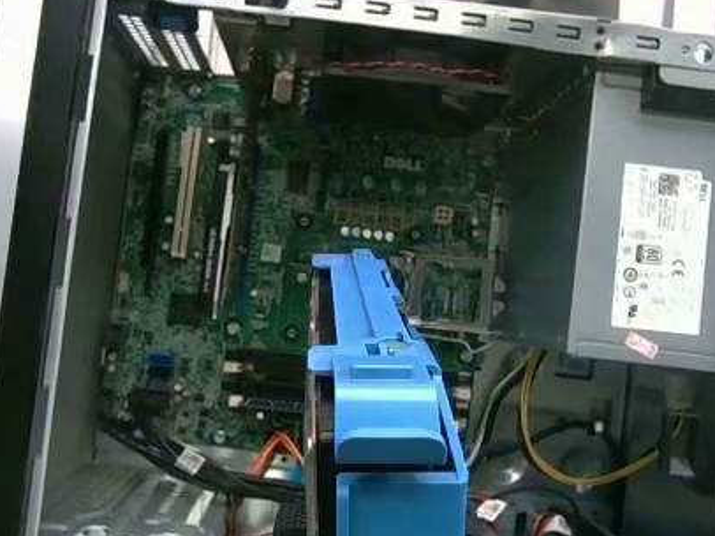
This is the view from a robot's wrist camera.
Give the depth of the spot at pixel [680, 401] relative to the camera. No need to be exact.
About 39 centimetres from the camera.
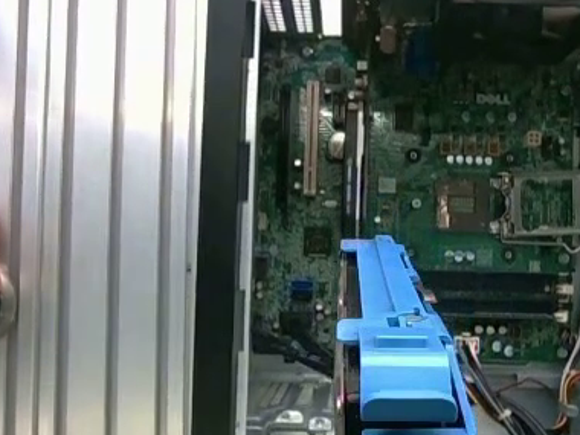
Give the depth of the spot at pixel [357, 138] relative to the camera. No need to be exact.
About 40 centimetres from the camera.
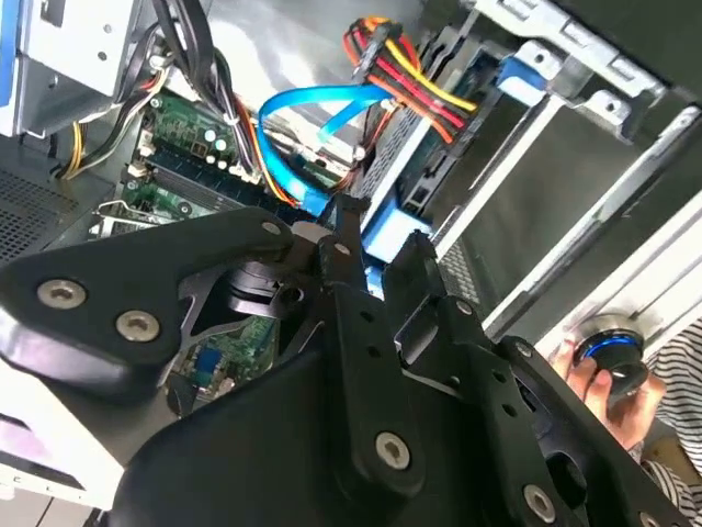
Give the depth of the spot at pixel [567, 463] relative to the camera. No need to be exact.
About 10 centimetres from the camera.
